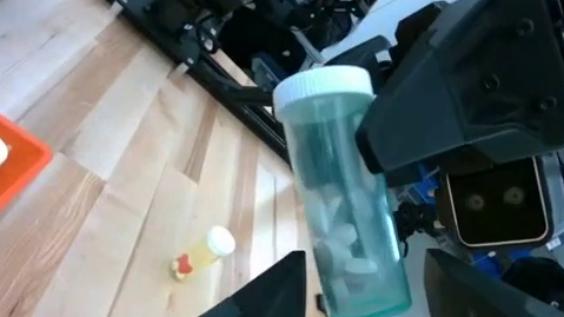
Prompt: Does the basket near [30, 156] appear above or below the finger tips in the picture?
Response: The basket near [30, 156] appears above the finger tips in the picture.

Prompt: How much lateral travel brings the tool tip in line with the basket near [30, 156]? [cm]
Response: About 20.1 centimetres left.

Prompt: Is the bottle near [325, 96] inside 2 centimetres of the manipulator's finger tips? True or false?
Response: false

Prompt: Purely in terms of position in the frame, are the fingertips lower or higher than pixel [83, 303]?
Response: In the frame, the fingertips appear higher than pixel [83, 303].

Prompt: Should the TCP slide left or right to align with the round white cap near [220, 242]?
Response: Looks like left.

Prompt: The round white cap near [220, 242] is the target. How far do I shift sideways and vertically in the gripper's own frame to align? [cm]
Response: You'd move 11.0 centimetres left and 9.2 centimetres down.

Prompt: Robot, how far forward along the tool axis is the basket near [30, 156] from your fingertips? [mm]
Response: Looks like 133 millimetres.

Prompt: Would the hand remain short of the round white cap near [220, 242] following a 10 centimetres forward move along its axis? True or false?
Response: true

